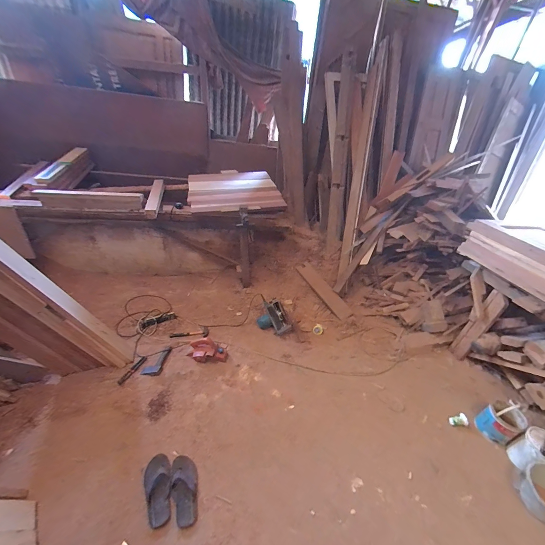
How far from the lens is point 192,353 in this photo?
185.6cm

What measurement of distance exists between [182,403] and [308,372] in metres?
0.835

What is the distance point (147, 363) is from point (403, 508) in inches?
64.37

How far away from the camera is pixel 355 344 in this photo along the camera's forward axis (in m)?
2.101

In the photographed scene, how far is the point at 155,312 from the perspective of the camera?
6.971ft

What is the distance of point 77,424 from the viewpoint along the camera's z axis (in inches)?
57.38

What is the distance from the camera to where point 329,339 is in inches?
83.50

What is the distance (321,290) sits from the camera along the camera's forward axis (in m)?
2.528

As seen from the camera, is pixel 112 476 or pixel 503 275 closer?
pixel 112 476

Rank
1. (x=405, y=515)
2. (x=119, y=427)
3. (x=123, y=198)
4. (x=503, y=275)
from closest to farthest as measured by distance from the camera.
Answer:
(x=405, y=515) → (x=119, y=427) → (x=503, y=275) → (x=123, y=198)

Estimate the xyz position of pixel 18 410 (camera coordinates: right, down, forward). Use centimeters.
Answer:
(-139.0, 75.6, 146.8)

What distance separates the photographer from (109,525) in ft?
3.689

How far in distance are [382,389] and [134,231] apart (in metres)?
2.287

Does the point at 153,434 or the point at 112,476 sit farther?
the point at 153,434

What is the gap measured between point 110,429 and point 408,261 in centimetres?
253.2

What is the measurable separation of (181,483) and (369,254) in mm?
2116

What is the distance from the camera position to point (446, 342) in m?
2.097

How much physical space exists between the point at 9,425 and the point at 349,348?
2087 mm

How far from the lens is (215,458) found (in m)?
1.370

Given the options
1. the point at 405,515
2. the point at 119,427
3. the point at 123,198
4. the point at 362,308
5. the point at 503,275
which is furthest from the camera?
the point at 362,308

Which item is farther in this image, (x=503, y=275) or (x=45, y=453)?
(x=503, y=275)

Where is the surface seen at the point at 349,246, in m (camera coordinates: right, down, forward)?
(0.731, -0.253, 2.558)

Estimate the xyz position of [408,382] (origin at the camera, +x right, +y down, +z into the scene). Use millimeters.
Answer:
(959, 774, 1889)
